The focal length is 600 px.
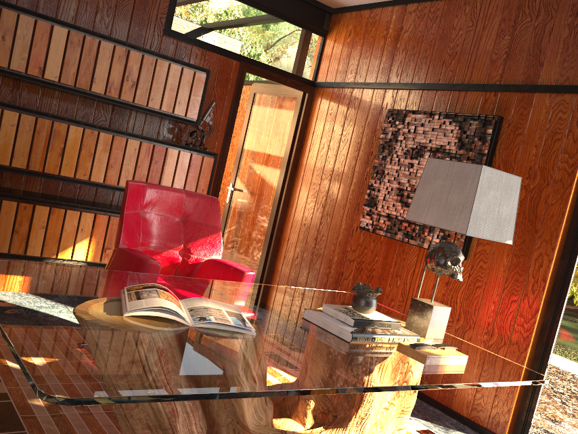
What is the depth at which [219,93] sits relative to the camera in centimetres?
451

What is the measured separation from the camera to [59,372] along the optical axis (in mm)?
1277

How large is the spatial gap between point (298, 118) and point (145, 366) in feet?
12.6

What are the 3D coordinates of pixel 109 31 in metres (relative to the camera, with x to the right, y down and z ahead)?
(-1.19, -1.22, 3.95)

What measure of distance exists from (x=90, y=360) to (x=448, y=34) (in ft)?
11.1

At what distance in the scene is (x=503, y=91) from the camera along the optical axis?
358 centimetres

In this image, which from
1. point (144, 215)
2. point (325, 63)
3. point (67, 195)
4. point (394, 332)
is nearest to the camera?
point (394, 332)

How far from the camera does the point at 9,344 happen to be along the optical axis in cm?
138

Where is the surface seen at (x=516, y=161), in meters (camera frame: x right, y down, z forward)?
(1.30, -0.32, 3.46)

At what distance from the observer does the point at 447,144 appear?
149 inches

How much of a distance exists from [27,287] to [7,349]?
1.33 m

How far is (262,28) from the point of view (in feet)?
15.3

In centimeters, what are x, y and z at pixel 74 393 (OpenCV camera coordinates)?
(-43, 36, 119)

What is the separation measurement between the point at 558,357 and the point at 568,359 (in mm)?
54

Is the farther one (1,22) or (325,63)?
(325,63)

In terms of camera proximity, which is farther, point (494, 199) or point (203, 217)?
point (203, 217)

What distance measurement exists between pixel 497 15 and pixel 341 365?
109 inches

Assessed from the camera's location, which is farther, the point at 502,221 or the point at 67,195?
the point at 67,195

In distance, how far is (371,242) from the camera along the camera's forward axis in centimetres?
426

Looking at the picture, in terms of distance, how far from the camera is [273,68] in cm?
477

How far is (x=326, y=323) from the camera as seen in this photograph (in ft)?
7.29

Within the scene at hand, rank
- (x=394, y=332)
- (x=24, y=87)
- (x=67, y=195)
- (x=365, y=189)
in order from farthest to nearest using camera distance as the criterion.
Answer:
(x=365, y=189)
(x=67, y=195)
(x=24, y=87)
(x=394, y=332)

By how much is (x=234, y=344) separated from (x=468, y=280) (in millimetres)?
2197
